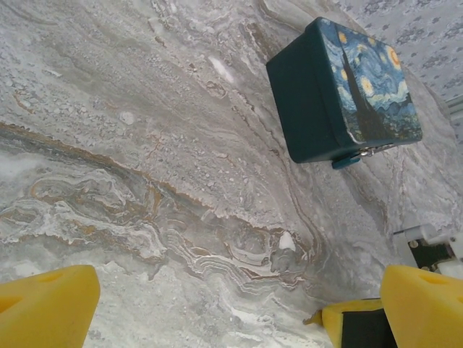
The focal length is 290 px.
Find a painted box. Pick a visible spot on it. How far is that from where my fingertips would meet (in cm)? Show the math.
Where the fingertips would meet: at (239, 281), depth: about 9.3 cm
Painted box: at (340, 80), depth: about 26.1 cm
Ahead = object depth - fingertip depth = 26.1 - 9.3 = 16.8 cm
Right of the fingertips: about 9.6 cm
Down from the fingertips: about -12.2 cm
Distance = sqrt(ahead^2 + right^2 + down^2) = sqrt(16.8^2 + 9.6^2 + (-12.2)^2) = 22.9 cm
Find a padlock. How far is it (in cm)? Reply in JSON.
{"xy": [346, 161], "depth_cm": 33.4}
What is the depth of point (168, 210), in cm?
21.2
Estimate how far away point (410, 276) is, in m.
0.08
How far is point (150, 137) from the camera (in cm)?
21.8
